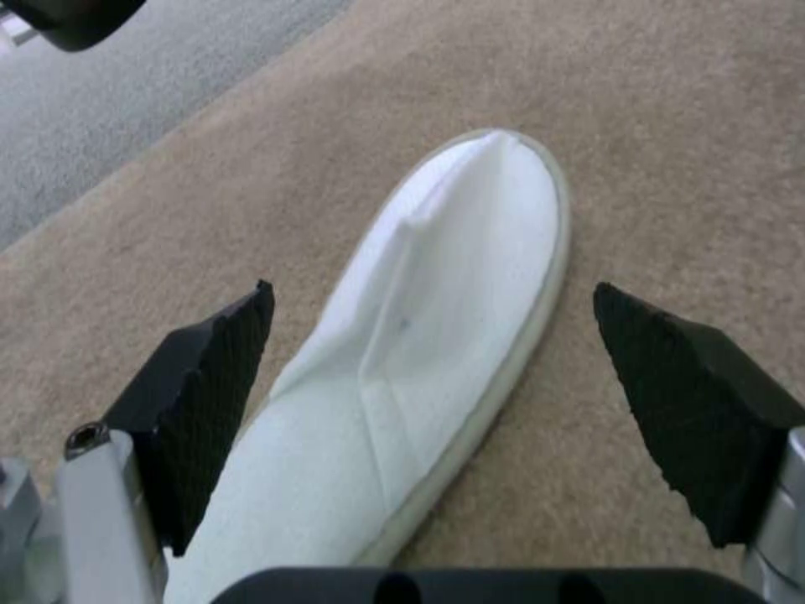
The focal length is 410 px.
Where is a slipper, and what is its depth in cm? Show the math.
Pixel: (470, 278)
Edge pixels: (303, 344), (473, 449)
Apparent size = sqrt((473 - 303)^2 + (449 - 344)^2) = 200 px
Physical size ≈ 8.5 cm
Depth = focal length * physical size / apparent size = 410 * 8.5 / 200 = 17.4 cm
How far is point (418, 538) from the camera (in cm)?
14.7
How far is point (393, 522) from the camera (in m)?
0.14
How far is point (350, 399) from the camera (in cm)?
15.9
